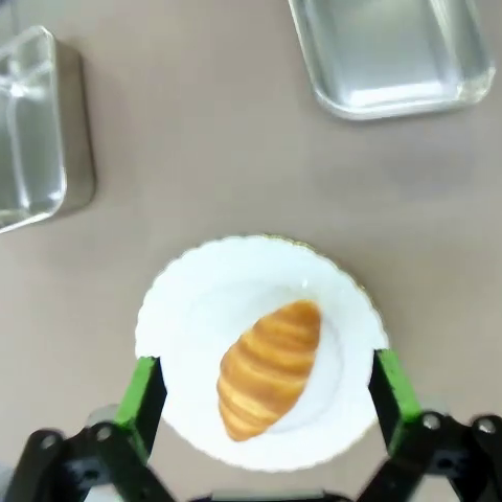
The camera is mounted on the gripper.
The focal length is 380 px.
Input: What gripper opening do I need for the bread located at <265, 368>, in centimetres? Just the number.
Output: 6.5
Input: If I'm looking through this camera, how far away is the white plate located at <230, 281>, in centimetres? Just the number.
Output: 30.3
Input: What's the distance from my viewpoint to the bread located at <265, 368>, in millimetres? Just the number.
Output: 273
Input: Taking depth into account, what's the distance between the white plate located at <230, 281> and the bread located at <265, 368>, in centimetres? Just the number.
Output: 7.5
